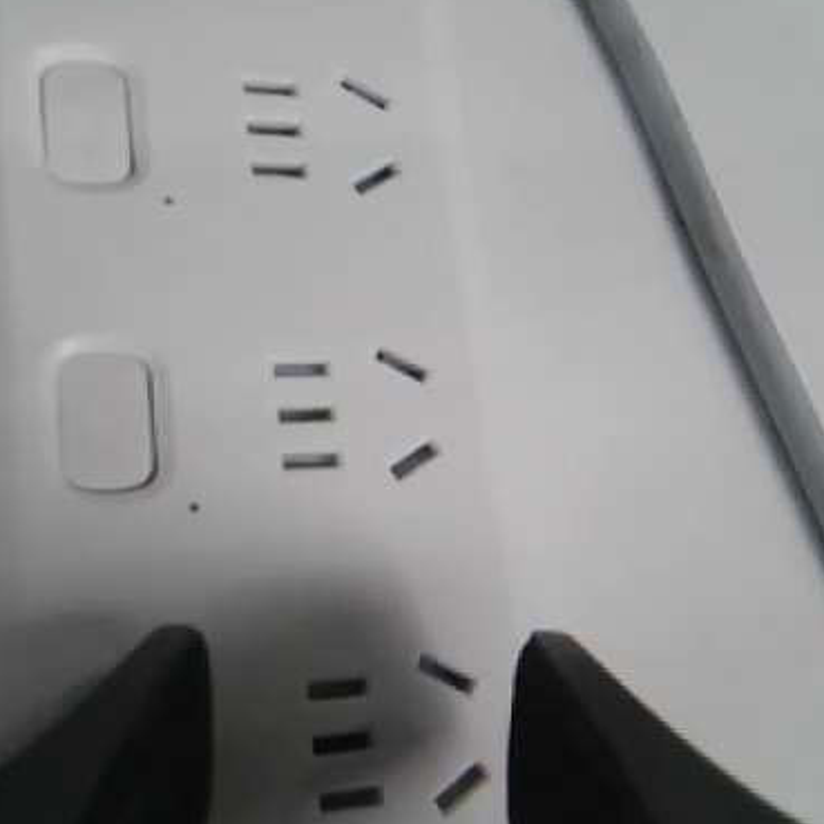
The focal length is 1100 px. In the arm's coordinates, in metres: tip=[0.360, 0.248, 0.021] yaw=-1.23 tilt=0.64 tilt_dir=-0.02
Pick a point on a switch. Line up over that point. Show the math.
Switch: at (83, 92)
Going straight down, the gripper lands at: (340, 765)
Error right in the image: about -0.034 m
Error up in the image: about 0.082 m
Image right, in the arm's axes = (cos(yaw), sin(yaw)) = (cos(-1.23), sin(-1.23)) = (0.334, -0.942)
Image up, in the arm's axes = (-sin(yaw), cos(yaw)) = (0.942, 0.334)
Move = error right * image right + error up * image up = -0.034 * (0.334, -0.942) + 0.082 * (0.942, 0.334) = (0.066, 0.059) m
Goal = tip + move = (0.360, 0.248) + (0.066, 0.059) = (0.426, 0.307) m
Length of the move = sqrt(0.066^2 + 0.059^2) = 0.089 m
Lined up before moving (within 0.02 m)? 0.089 >= 0.02, so no
